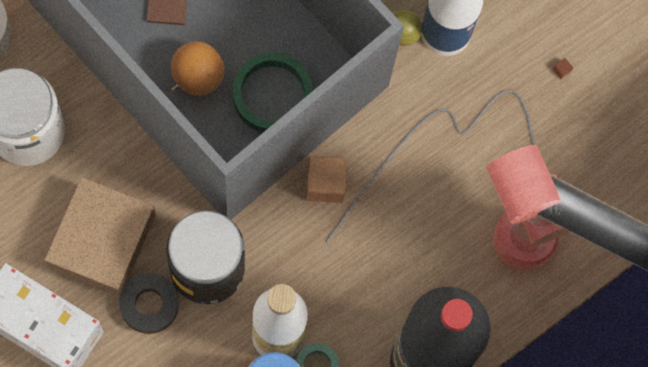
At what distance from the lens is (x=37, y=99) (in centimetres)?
207.6

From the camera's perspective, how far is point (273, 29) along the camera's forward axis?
7.330ft

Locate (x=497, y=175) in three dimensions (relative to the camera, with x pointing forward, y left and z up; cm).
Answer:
(182.9, -17.3, 0.8)

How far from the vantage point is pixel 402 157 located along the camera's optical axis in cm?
220.3

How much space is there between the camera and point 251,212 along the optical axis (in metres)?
2.178

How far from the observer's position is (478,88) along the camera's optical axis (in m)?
2.230

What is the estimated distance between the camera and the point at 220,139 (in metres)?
2.196

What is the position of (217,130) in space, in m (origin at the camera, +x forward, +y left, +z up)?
(2.199, 0.128, 0.064)

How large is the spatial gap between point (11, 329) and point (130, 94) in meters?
0.299

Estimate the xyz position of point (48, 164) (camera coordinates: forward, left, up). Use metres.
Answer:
(2.182, 0.329, 0.022)

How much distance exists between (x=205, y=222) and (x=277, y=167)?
0.416 ft

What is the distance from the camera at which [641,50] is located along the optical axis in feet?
7.385

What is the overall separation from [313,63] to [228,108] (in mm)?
118

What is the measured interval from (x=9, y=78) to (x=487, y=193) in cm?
58.2

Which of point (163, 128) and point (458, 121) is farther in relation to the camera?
point (458, 121)

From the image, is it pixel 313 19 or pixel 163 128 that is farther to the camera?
pixel 313 19

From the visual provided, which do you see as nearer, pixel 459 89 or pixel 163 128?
pixel 163 128

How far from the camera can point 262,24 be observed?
2.235 meters

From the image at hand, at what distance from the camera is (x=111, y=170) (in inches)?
85.96

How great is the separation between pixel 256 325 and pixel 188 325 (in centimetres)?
16.3

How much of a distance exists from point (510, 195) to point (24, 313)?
594 millimetres
